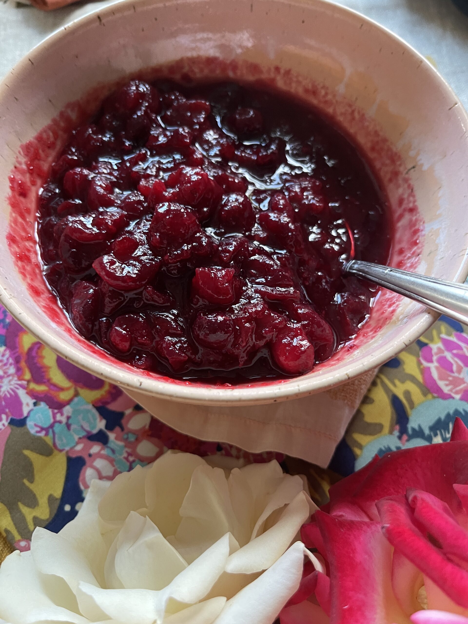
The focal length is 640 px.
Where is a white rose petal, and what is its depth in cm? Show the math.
Position in the image: (145, 556)
Edge pixels: (125, 520), (163, 588)
Size in pixels = √((163 - 125)² + (588 - 520)²) = 78 px
True size ≈ 2.7 cm
Distance = focal length × true size / size in pixels = 640 × 2.7 / 78 = 22.2 cm
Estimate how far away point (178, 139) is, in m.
0.284
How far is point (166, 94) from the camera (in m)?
0.308
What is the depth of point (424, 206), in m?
0.274
